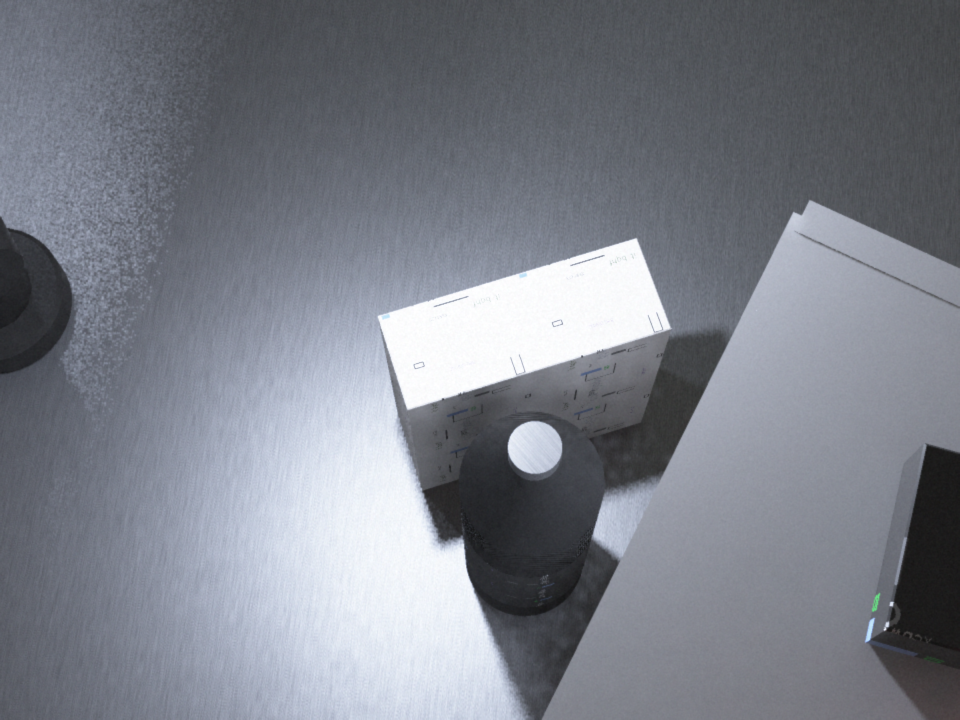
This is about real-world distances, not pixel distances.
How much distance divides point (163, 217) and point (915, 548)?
0.845 m

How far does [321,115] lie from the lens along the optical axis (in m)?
1.277

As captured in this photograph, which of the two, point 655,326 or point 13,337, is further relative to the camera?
point 13,337

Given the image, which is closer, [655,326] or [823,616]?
[823,616]

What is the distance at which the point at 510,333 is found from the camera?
0.989m

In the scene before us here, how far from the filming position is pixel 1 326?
1.181 metres

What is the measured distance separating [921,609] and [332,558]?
2.277 feet

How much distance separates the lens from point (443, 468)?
113.5 cm

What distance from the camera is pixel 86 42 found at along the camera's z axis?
130.0 centimetres

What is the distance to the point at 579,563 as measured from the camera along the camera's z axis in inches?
40.91

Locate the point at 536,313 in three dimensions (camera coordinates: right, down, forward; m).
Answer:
(0.036, -0.030, 0.993)

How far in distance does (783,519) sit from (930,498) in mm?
54

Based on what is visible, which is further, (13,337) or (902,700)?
(13,337)

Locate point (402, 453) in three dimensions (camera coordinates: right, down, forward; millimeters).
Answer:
(-59, 71, 1186)

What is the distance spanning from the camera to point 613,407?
112.5 cm

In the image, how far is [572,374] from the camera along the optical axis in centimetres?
101.5

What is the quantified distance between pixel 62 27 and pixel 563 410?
1.825 feet
